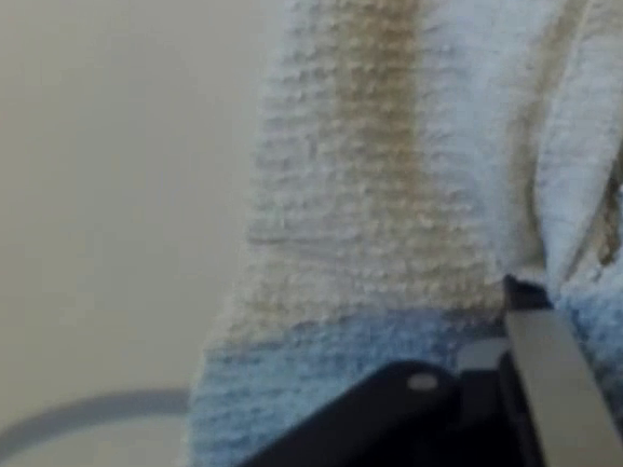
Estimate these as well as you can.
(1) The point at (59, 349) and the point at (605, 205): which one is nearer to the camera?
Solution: the point at (605, 205)
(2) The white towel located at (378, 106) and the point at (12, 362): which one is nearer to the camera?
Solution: the white towel located at (378, 106)
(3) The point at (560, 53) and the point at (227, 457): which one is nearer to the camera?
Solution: the point at (560, 53)
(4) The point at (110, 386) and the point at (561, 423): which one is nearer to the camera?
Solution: the point at (561, 423)
